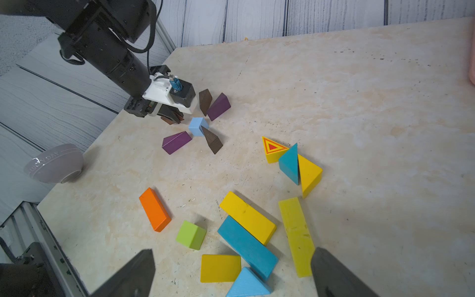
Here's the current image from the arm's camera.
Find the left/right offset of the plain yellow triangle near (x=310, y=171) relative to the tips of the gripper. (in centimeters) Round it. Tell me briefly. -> Around 11 cm right.
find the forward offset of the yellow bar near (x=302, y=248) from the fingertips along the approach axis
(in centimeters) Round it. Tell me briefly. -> Estimated 7 cm.
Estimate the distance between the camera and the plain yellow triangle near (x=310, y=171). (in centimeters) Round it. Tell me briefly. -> 23 cm, roughly.
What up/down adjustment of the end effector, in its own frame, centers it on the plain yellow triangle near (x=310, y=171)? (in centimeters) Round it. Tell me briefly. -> Move the gripper 3 cm down.
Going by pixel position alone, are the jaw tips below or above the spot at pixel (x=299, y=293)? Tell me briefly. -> In the image, the jaw tips are above the spot at pixel (x=299, y=293).
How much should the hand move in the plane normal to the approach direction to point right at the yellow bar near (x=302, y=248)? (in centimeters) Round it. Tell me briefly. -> Go 8 cm right and 10 cm down.
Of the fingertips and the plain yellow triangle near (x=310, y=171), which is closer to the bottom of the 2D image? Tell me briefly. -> The fingertips are closer to the bottom edge than the plain yellow triangle near (x=310, y=171).
